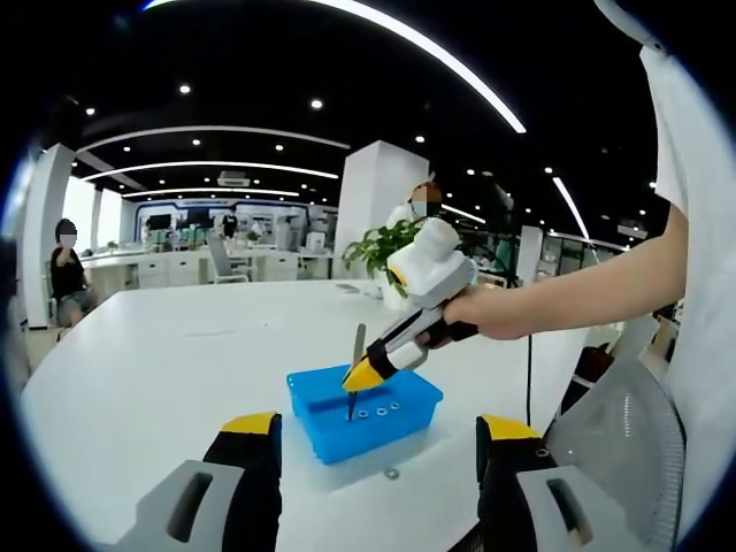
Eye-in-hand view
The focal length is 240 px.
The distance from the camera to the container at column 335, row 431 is 8 inches.
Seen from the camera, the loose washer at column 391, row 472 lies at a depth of 8 inches.
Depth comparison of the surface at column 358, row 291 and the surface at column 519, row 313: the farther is the surface at column 358, row 291.
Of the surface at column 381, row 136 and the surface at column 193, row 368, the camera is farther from the surface at column 381, row 136.
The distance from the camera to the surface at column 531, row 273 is 190 inches.
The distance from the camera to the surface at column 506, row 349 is 23 inches.
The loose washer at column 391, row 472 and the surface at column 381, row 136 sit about 142 inches from each other.
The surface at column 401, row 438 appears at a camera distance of 10 inches.
